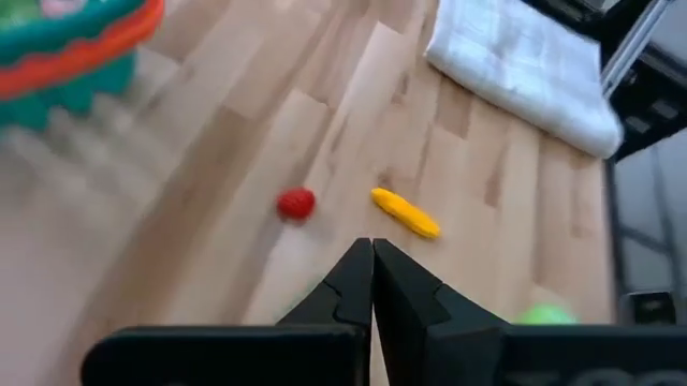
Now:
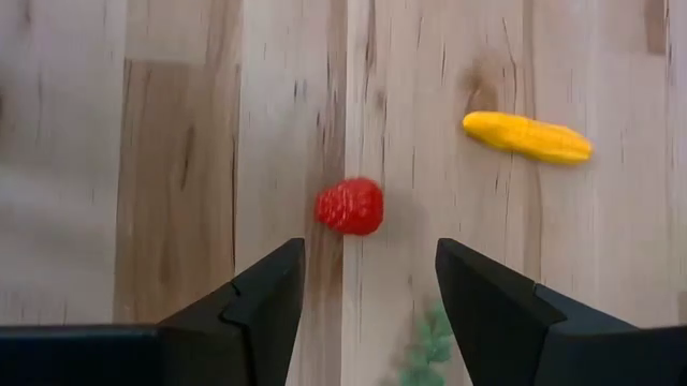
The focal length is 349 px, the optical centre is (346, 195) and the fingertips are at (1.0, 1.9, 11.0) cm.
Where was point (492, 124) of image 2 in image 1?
[386, 196]
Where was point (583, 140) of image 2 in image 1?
[435, 225]
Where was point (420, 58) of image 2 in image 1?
[358, 158]
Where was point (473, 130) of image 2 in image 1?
[376, 196]
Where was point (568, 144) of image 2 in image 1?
[426, 223]
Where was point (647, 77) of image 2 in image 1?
[483, 214]
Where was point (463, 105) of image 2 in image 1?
[375, 185]
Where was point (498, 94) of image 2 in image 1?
[396, 188]
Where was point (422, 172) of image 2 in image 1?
[342, 205]
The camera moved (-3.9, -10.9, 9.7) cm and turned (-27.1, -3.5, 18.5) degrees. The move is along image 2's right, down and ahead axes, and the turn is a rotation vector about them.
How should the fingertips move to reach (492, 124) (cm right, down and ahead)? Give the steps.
Same point in image 1: (386, 196)
Lens distortion: small
With the camera's turn undone = (386, 196) rotated by (27.1, 3.5, -18.5) degrees = (383, 1)
Shift in y = 1 − 124 = -123 px
Pixels from centre = 1 − 195 = -194 px
Depth = (focal length × move down − pixels from centre × move ahead) ÷ shift = (349 × (-10.9) − (-194) × 9.7) ÷ (-123) = (-3804.1 − (-1881.8)) ÷ (-123) = -1922.3 ÷ (-123) = 15.6 cm
Right of the camera = (x − centre x) × depth ÷ focal length = (492 − 346) × 15.6 ÷ 349 = 6.5 cm
Down from the camera = (y − centre y) × depth ÷ focal length = (124 − 195) × 15.6 ÷ 349 = -3.2 cm
From the fingertips = (right, down, depth) − fingertips = (6.5, -3.2, 15.6) − (1.0, 1.9, 11.0) = (5.5, -5.1, 4.6) cm
Between the fingers? no
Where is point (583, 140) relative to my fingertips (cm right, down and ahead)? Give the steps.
Same point in image 1: (435, 225)
Lens distortion: small
With the camera's turn undone = (435, 225) rotated by (27.1, 3.5, -18.5) degrees = (445, 16)
Shift in x = 445 − 583 = -138 px
Pixels from centre = 445 − 346 = 99 px
Depth = (focal length × move right − pixels from centre × move ahead) ÷ shift = (349 × (-3.9) − 99 × 9.7) ÷ (-138) = (-1361.1 − 960.3) ÷ (-138) = -2321.4 ÷ (-138) = 16.8 cm
Right of the camera ≈ 11.6 cm
Down from the camera ≈ -2.7 cm
From the fingertips = (right, down, depth) − fingertips = (11.6, -2.7, 16.8) − (1.0, 1.9, 11.0) = (10.6, -4.6, 5.8) cm
Between the fingers? no
